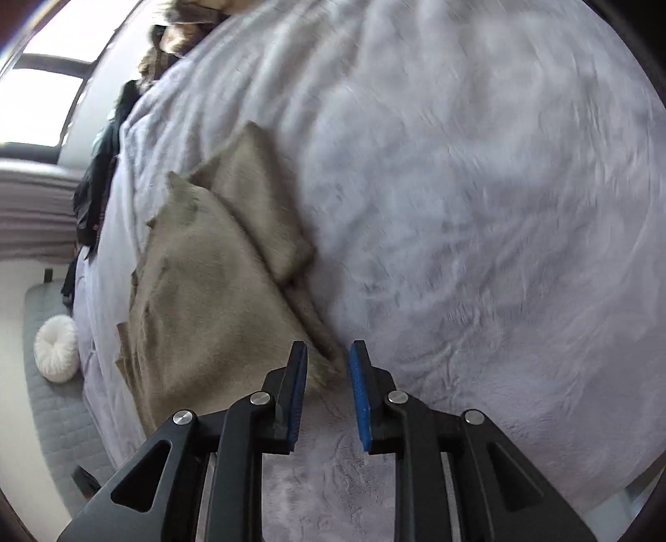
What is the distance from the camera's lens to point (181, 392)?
0.24 metres

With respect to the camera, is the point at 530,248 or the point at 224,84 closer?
the point at 530,248

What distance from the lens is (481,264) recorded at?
0.400 ft

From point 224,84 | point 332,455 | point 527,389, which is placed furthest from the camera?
point 224,84

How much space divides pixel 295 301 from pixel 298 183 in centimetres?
8.8

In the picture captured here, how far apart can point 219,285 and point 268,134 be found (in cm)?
14.4

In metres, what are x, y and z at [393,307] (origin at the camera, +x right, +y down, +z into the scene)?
(0.039, 0.015, 0.145)

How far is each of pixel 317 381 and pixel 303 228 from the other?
0.341ft

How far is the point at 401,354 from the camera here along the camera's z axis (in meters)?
0.14

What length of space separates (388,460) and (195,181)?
0.32 meters

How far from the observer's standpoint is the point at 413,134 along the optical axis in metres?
0.14

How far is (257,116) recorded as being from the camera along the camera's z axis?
0.20 m

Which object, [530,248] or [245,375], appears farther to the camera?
[245,375]

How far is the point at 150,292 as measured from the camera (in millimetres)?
289

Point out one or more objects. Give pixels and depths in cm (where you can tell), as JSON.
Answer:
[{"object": "grey quilted mat", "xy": [54, 417]}, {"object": "white round cushion", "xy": [56, 348]}, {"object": "blanket", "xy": [478, 208], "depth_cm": 12.1}]

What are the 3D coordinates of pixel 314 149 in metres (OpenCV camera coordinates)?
(-0.008, -0.100, 0.176)

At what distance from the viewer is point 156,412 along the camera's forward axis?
26.5 cm

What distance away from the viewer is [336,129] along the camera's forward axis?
0.16 m
